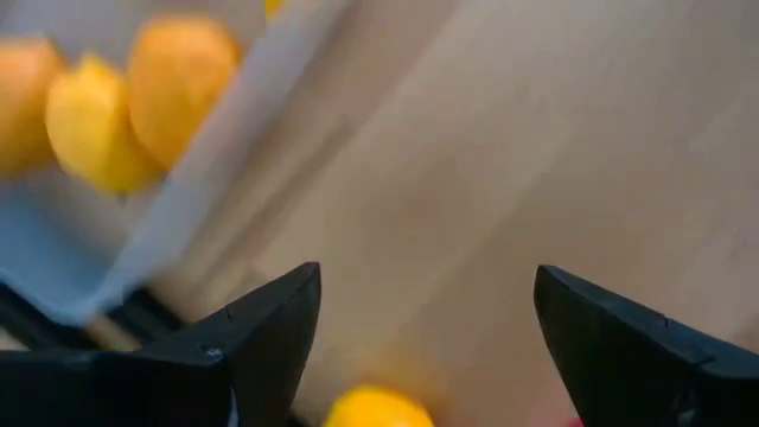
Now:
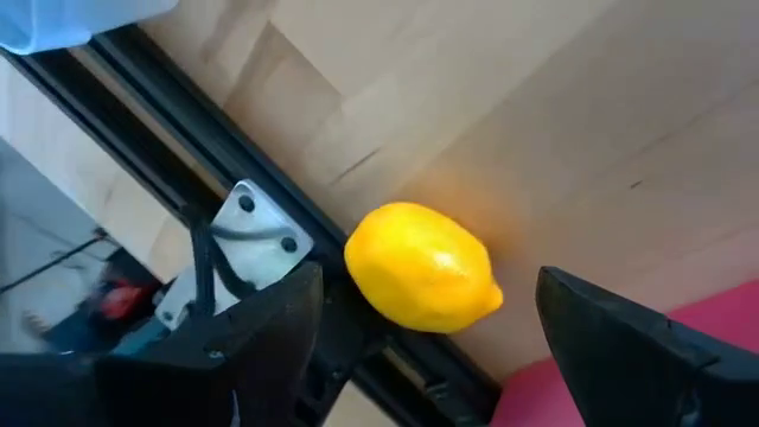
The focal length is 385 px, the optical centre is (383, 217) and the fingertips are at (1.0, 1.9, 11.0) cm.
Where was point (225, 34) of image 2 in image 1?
[209, 280]
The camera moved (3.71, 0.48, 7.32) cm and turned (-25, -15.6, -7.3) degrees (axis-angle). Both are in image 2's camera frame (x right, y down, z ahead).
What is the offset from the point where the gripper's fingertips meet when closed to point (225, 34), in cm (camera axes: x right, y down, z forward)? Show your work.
Same point in image 1: (209, 280)
Lens distortion: small
Corrected for the turn = (209, 280) rotated by (25, 15.6, 7.3) degrees = (326, 94)
Parallax in x = 326 - 225 = 101 px
Pixels from centre = 326 - 383 = -57 px
Depth = (focal length · move right - pixels from centre · move ahead) / parallax = (385 · 3.71 - (-57) · 7.32) / 101 = (1428.35 - (-417.24)) / 101 = 1845.59 / 101 = 18.3 cm
Right of the camera = (x - centre x) · depth / focal length = (225 - 383) · 18.3 / 385 = -7.5 cm
Down from the camera = (y - centre y) · depth / focal length = (34 - 217) · 18.3 / 385 = -8.7 cm
From the fingertips = (right, down, depth) - fingertips = (-7.5, -8.7, 18.3) - (1.0, 1.9, 11.0) = (-8.5, -10.6, 7.3) cm
Would the fingertips close on that exact spot? no
